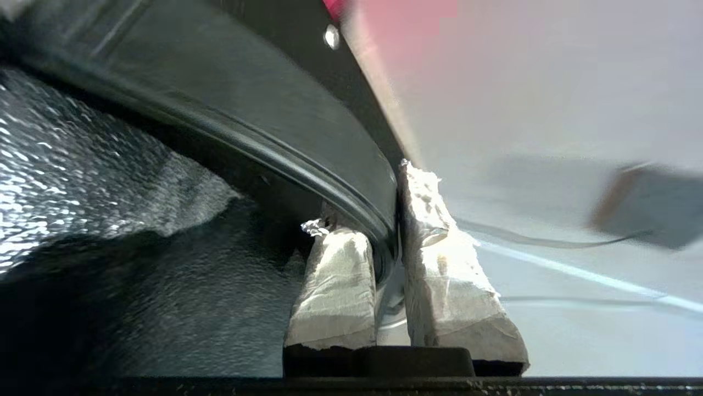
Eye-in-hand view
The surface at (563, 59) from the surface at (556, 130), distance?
8.5 cm
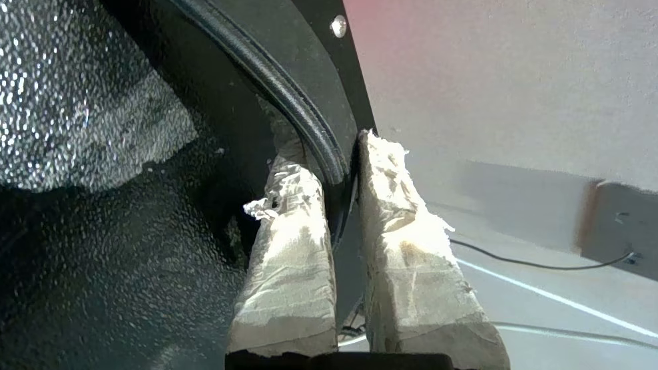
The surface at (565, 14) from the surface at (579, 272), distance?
42.4 cm
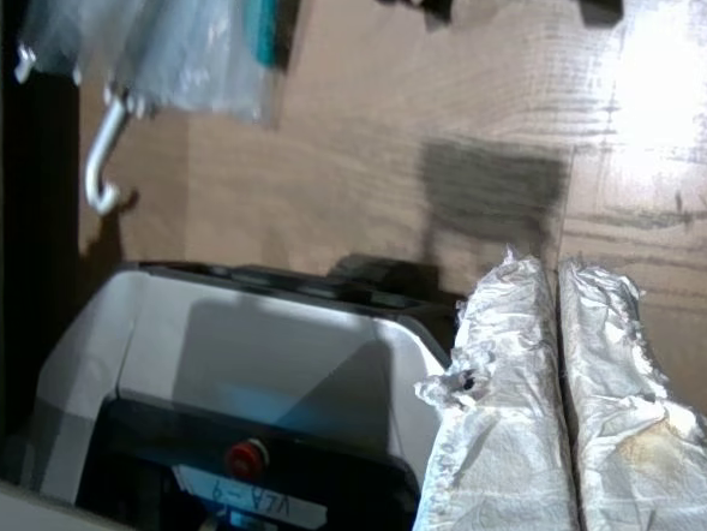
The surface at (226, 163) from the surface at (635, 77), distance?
44.8 cm
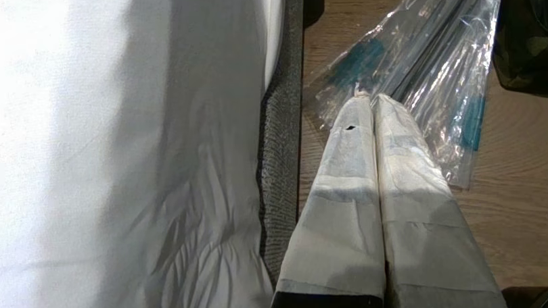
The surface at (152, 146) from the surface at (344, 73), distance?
51.9 cm
